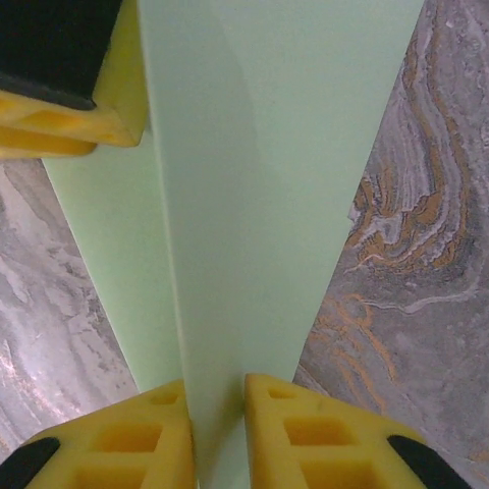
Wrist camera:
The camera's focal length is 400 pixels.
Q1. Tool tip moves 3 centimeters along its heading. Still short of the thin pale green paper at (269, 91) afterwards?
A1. yes

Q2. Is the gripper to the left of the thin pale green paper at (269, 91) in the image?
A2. yes

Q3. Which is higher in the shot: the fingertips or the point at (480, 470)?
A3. The fingertips are higher in the shot.

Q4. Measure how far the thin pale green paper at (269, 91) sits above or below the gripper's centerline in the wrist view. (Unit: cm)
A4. Approximately 6.4 centimeters up.

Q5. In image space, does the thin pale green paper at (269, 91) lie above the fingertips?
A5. Yes.

